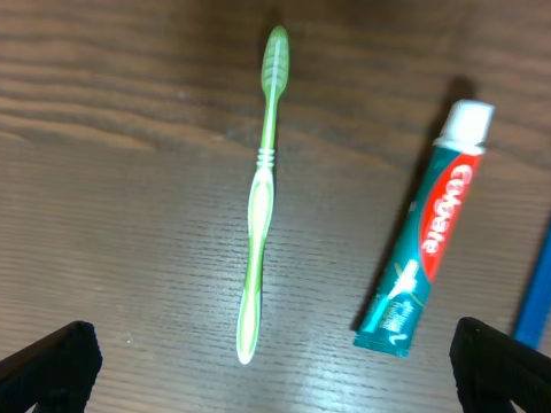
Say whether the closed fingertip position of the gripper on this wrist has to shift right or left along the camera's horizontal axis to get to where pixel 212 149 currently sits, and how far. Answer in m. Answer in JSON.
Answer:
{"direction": "left", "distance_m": 0.031}

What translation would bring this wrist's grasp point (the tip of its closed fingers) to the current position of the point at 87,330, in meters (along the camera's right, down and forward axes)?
(-0.046, -0.001, 0.000)

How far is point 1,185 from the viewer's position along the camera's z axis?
214mm

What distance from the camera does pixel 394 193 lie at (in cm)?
20.6

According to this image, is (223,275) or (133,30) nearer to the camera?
(133,30)

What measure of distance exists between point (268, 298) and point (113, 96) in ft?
0.472

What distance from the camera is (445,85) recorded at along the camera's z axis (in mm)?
192

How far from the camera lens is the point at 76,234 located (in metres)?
0.219

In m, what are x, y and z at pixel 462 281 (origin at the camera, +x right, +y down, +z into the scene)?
(0.107, 0.043, 0.216)

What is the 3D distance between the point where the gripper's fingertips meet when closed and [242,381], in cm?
16.2

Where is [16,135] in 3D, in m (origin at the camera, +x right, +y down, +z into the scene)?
(-0.147, -0.040, 0.207)

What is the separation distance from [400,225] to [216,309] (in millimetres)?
119

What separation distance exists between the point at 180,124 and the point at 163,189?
3.8 cm

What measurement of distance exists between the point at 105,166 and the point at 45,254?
0.069m

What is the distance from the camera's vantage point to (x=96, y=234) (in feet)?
0.715

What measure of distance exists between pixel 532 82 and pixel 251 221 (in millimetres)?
161

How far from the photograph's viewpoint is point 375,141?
0.656 ft

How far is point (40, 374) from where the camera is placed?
76mm

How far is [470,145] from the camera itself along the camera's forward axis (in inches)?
7.09

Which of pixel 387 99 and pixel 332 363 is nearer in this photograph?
pixel 387 99

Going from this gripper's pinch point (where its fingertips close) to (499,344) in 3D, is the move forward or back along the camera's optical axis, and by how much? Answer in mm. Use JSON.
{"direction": "back", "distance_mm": 19}

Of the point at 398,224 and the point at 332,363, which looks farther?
the point at 332,363

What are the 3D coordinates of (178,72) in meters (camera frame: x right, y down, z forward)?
(-0.051, -0.071, 0.196)

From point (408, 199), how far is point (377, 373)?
111mm

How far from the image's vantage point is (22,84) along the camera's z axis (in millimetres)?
200
